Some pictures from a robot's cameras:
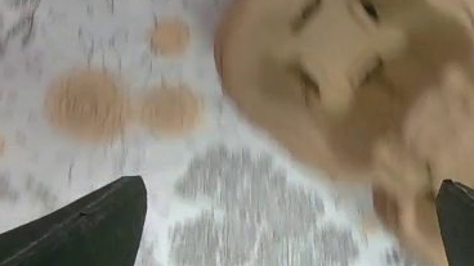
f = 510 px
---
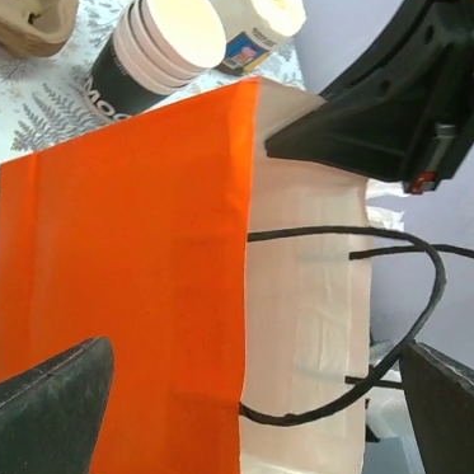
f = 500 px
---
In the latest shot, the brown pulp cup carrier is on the left.
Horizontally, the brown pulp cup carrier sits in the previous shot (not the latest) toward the right.
